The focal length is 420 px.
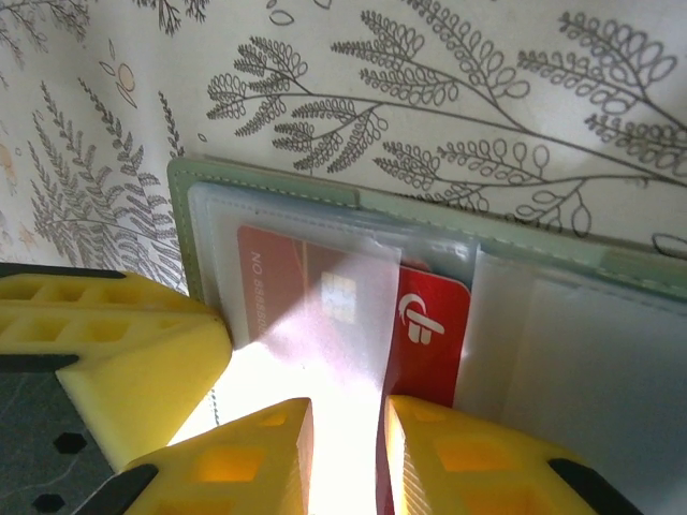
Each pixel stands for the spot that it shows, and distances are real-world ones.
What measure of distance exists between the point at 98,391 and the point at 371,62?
85 mm

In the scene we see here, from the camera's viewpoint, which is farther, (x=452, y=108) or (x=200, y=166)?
(x=200, y=166)

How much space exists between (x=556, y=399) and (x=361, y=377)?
1.65 inches

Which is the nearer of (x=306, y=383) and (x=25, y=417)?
(x=25, y=417)

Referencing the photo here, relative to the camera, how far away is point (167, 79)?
0.353 ft

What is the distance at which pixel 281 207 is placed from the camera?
9.4 cm

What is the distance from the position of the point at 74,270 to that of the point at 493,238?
0.380ft

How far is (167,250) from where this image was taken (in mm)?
139

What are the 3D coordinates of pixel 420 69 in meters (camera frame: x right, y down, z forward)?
(0.012, -0.031, 0.070)

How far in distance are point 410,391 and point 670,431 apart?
45 millimetres

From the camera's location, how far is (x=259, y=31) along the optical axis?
86 mm

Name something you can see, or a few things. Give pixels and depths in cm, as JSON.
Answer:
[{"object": "red plastic card", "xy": [429, 322], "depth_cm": 8.1}, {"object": "fern-printed tabletop", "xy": [429, 86], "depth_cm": 7.0}]

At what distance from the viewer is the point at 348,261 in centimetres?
8.8

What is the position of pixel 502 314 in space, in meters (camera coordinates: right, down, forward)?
(0.027, 0.010, 0.072)

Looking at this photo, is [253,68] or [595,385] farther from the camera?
[253,68]

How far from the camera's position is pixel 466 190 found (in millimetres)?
73

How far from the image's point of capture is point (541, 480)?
0.058 meters

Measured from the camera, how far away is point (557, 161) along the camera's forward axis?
6.3 centimetres
